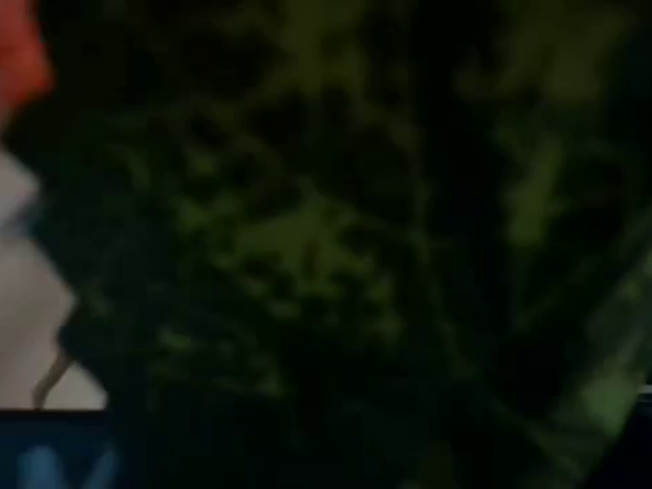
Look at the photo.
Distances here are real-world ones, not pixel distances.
**Distance of the point at (x=35, y=374) relative to the point at (x=6, y=296)?**
4.7 cm

**Looking at this photo, what's the depth of the point at (x=63, y=382)?**
24.8 cm

**please estimate depth for the point at (x=26, y=67)**
24.5 cm

**Could you estimate how far the point at (x=40, y=281) is from the camera?**
25.2 cm

**Depth estimate for the point at (x=12, y=265), please.**
24.4 cm

**camera to the point at (x=19, y=291) distance pls**
24.3 cm

**From this vantage point, how far off is the point at (x=6, y=296)?**
23.8 cm

